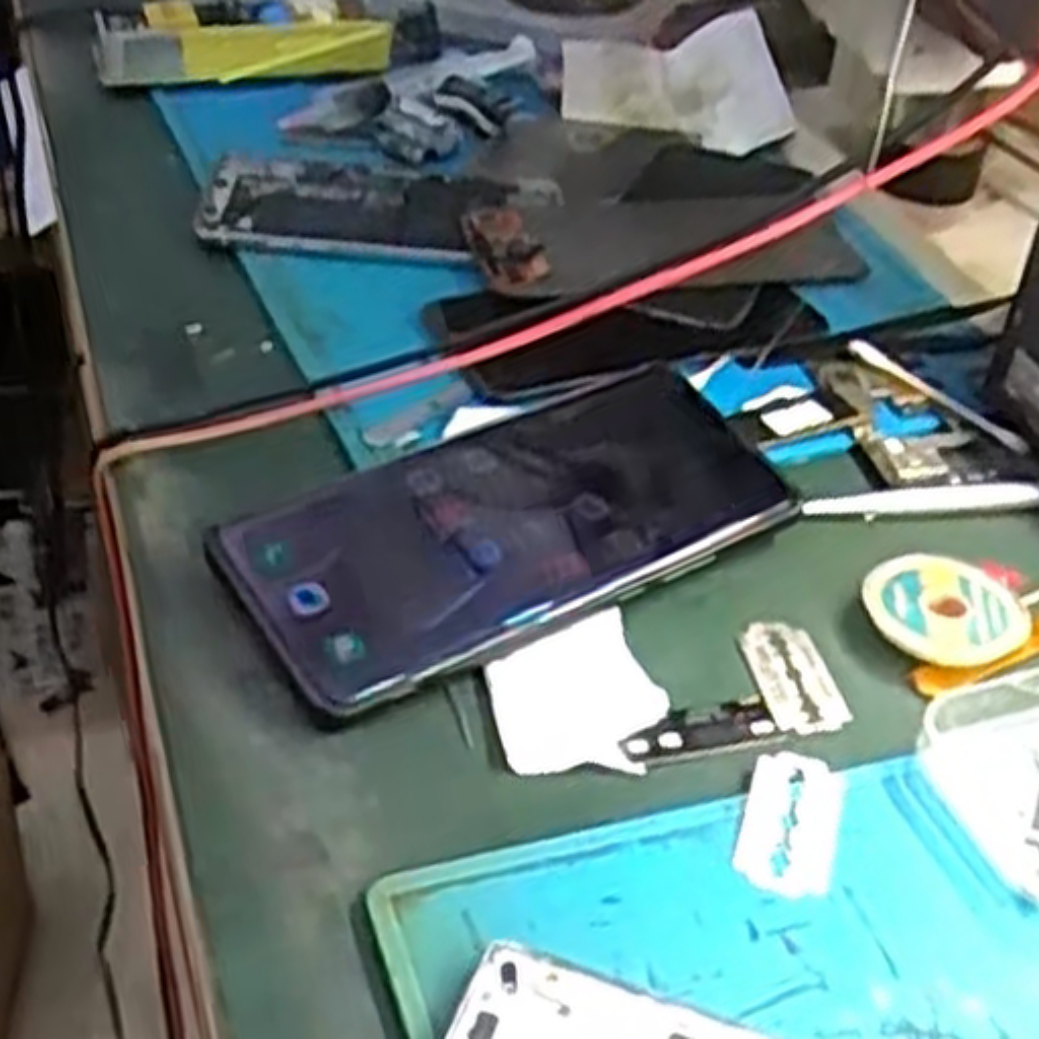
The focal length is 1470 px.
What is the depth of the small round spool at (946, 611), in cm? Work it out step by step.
Edges: (869, 572), (1020, 648)
Physical size across the line of sight ≈ 4.9 cm
Size in pixels = √((1020 − 869)² + (648 − 572)²) = 169 px
Distance from the camera = focal length × physical size ÷ size in pixels = 1470 × 4.9 ÷ 169 = 42.6 cm
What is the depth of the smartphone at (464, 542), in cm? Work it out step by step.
Edges: (259, 635), (740, 438)
Physical size across the line of sight ≈ 15.5 cm
Size in pixels = √((740 − 259)² + (635 − 438)²) = 520 px
Distance from the camera = focal length × physical size ÷ size in pixels = 1470 × 15.5 ÷ 520 = 43.8 cm
